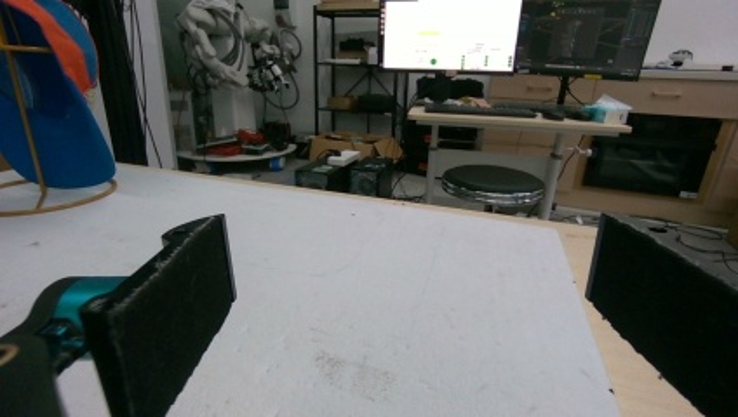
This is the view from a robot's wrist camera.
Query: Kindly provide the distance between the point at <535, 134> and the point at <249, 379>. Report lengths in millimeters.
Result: 2409mm.
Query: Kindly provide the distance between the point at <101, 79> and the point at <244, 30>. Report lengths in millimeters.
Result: 1953mm.
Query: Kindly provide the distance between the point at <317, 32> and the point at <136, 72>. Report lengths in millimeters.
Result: 2211mm.
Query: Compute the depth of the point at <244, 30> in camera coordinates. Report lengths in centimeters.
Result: 291.3cm.
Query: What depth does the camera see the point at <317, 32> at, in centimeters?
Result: 325.7cm.
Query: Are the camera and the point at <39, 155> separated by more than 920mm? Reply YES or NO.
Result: NO.
